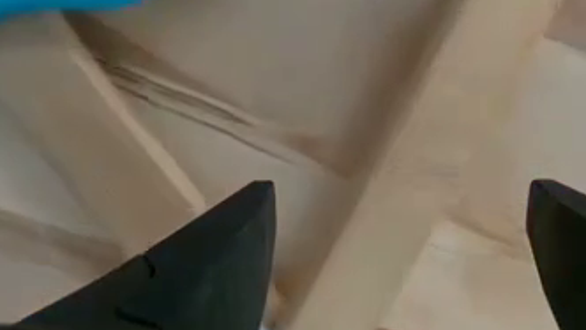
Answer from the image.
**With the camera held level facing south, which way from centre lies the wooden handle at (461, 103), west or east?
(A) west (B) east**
(A) west

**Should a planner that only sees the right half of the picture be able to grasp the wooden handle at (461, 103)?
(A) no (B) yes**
(B) yes

